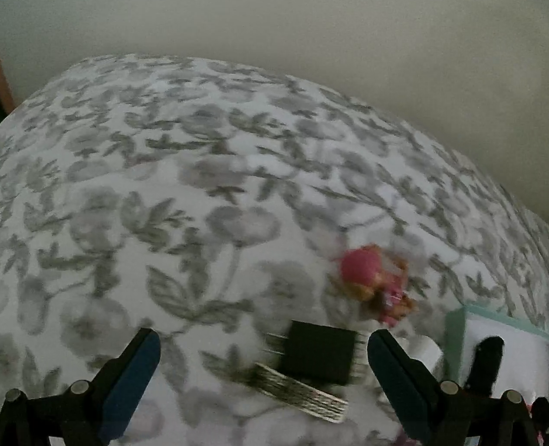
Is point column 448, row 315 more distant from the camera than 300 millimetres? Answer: No
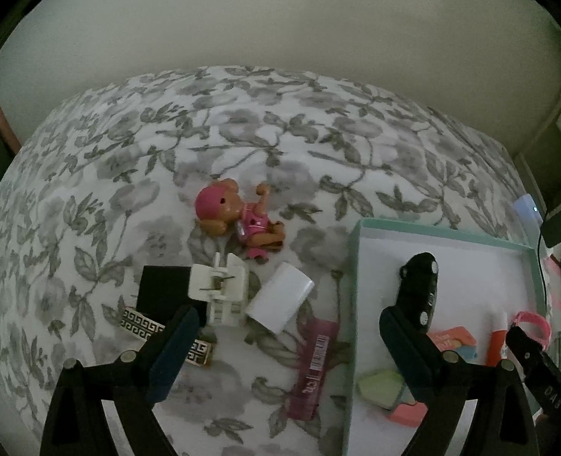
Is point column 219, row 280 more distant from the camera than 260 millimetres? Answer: No
